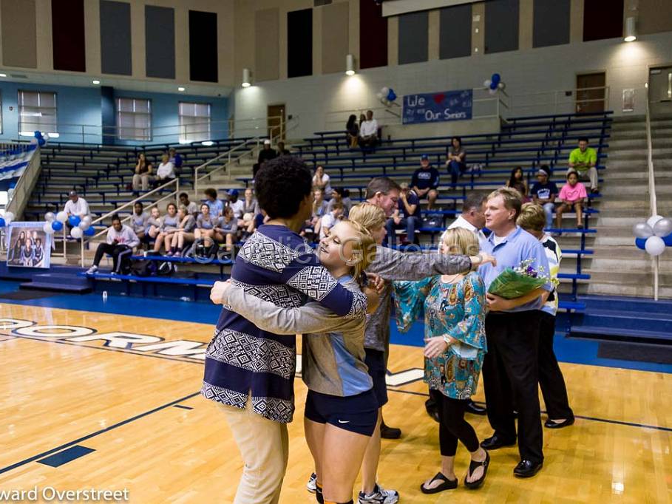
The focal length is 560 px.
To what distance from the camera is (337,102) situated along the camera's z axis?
18250mm

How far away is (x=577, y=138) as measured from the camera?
12638 millimetres

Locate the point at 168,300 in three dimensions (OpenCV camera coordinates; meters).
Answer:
(-2.93, 0.84, 9.72)

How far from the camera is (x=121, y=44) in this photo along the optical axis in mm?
19061

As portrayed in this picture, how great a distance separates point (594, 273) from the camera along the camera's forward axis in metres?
7.94

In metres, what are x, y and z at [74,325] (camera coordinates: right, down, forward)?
(-3.45, 0.97, 7.33)

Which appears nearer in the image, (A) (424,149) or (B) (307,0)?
(A) (424,149)

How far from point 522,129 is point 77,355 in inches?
482

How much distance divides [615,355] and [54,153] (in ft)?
59.5

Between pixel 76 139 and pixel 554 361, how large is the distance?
20545 mm

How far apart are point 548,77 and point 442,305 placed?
14687 mm

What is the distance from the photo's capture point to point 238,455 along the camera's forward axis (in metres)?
3.31

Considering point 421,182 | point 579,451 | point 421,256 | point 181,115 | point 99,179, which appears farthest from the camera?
point 181,115

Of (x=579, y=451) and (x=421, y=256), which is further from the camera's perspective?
(x=579, y=451)

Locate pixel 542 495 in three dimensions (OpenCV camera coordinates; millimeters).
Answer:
(1055, 1246, 2846)

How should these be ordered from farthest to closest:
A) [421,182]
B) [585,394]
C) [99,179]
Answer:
[99,179] → [421,182] → [585,394]

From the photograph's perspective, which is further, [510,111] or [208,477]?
[510,111]

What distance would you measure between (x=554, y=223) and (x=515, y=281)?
7.35m

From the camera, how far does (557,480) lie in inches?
119

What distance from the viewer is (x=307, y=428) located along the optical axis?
204 cm

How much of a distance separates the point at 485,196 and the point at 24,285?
10281mm

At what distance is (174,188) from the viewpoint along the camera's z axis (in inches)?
592

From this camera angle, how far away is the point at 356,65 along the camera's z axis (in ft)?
58.6
